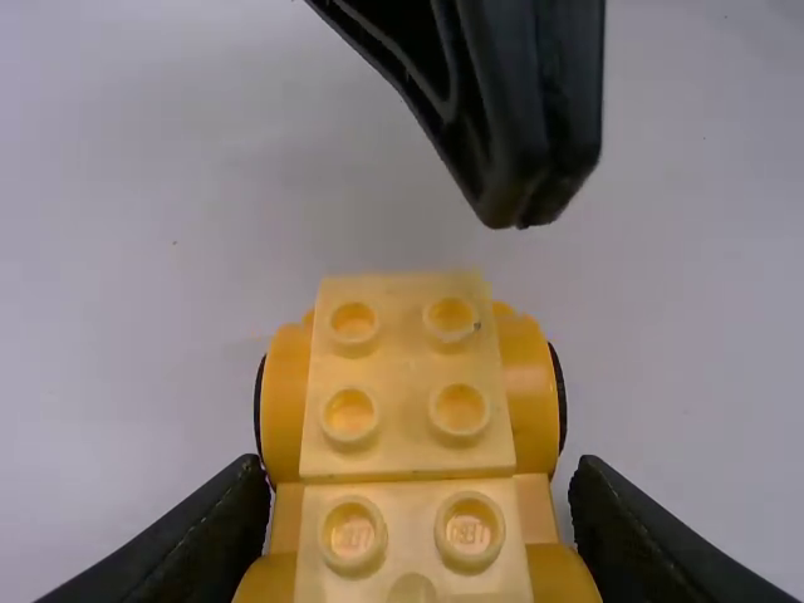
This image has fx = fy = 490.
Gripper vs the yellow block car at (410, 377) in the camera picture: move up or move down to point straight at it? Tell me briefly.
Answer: Direction: up.
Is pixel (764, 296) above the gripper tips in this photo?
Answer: Yes.
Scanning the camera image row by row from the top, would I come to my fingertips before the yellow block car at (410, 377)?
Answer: No.
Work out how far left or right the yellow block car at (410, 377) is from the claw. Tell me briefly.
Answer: Something like 0.1 centimetres to the left.
